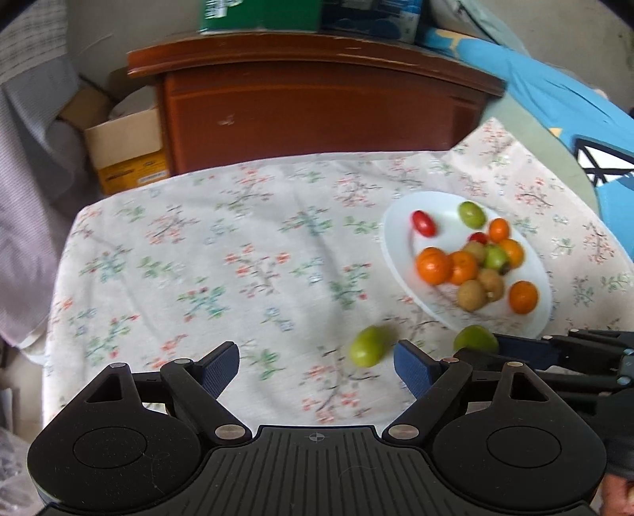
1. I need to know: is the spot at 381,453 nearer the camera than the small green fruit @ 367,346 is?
Yes
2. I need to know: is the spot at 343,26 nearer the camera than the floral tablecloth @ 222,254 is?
No
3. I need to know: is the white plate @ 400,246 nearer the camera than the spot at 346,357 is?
No
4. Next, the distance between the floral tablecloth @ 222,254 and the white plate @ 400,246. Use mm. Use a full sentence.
The segment joining the floral tablecloth @ 222,254 and the white plate @ 400,246 has a length of 163 mm.
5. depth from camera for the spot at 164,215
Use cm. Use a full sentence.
Along the camera's viewing axis, the spot at 164,215 is 27.7 cm out.
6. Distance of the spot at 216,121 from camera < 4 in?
No
